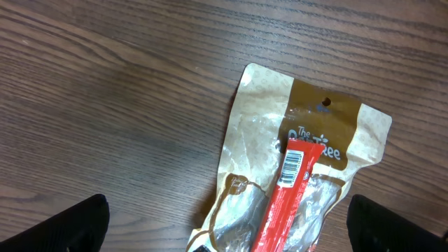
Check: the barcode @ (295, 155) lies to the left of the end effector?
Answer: no
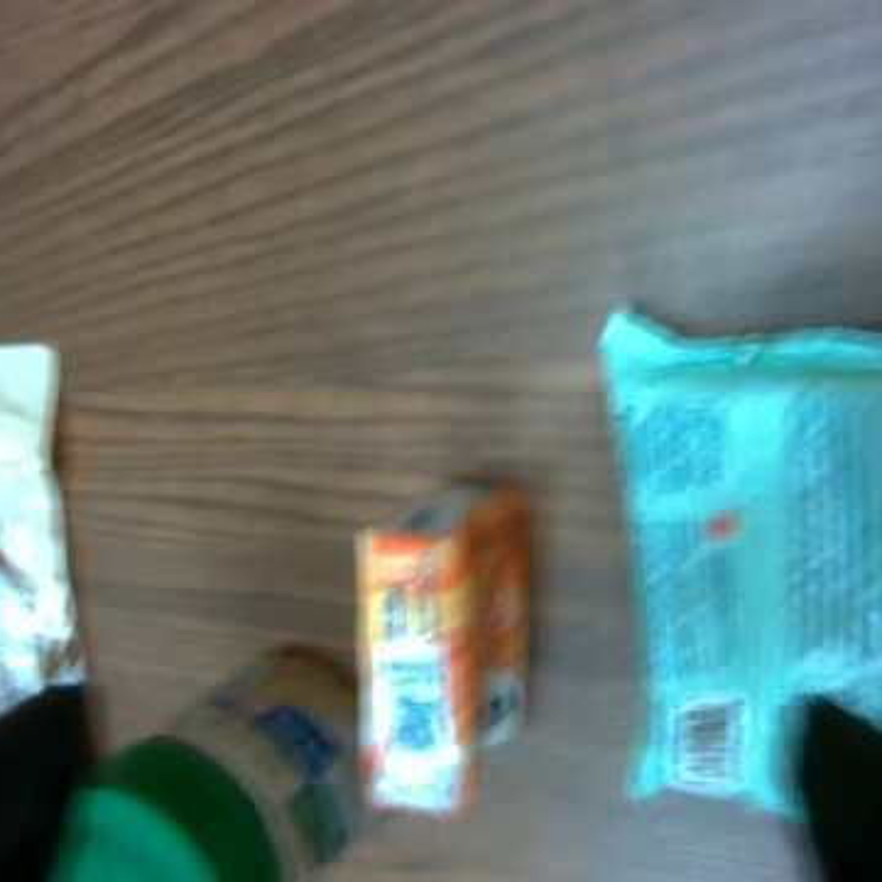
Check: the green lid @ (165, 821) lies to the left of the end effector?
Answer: yes
